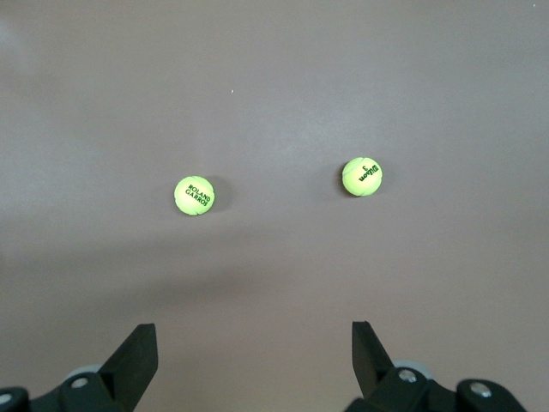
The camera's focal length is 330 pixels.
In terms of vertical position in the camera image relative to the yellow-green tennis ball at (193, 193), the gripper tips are further down.
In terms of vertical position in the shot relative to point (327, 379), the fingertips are further up.
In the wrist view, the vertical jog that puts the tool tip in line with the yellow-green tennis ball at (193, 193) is 3.7 centimeters up.
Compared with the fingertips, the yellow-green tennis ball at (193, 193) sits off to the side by 12.4 centimeters to the left.
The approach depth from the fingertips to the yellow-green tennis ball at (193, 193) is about 39.8 centimeters.
